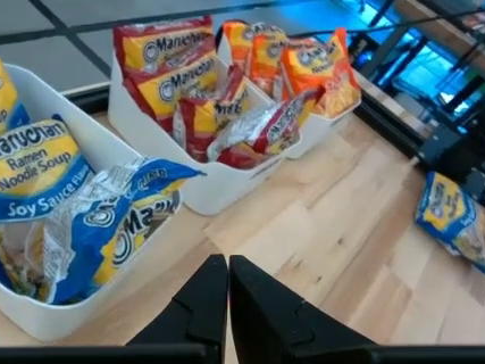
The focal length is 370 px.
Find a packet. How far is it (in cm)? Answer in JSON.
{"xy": [97, 231], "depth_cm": 17.9}
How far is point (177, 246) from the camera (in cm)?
37.4
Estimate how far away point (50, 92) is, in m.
0.307
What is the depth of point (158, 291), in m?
0.333
